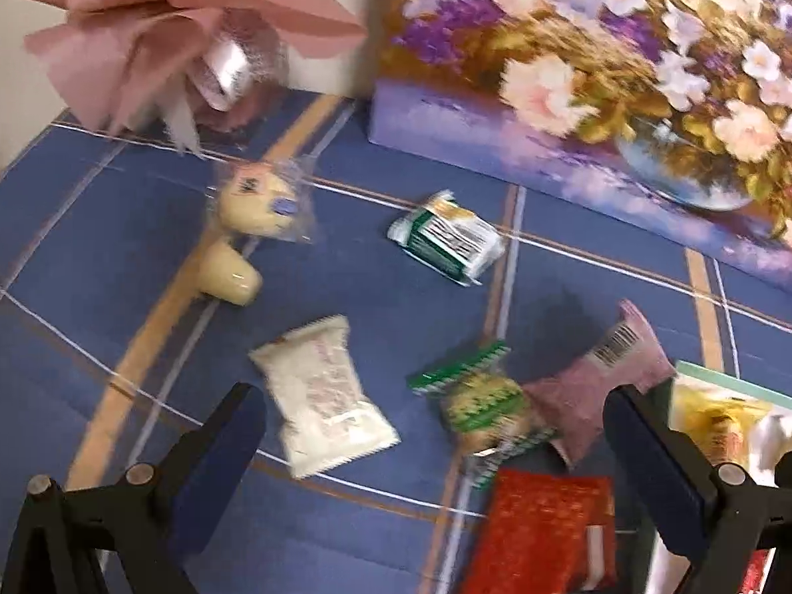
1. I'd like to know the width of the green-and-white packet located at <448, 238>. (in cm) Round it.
7
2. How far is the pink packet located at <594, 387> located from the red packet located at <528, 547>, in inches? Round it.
4
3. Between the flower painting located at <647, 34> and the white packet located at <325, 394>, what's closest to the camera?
white packet
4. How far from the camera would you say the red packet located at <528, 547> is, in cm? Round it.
18
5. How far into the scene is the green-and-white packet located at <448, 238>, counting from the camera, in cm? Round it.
30
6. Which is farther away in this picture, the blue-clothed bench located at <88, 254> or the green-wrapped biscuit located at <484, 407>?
blue-clothed bench
